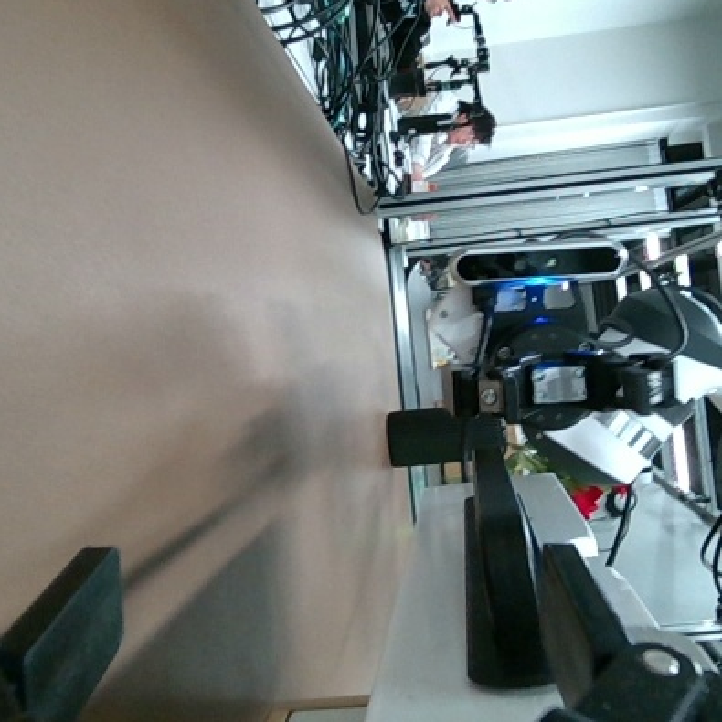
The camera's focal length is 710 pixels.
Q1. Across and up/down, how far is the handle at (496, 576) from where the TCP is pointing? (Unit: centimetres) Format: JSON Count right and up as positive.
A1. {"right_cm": 5.7, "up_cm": -6.2}

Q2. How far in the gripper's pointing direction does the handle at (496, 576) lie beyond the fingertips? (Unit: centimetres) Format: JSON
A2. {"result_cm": 11.2}

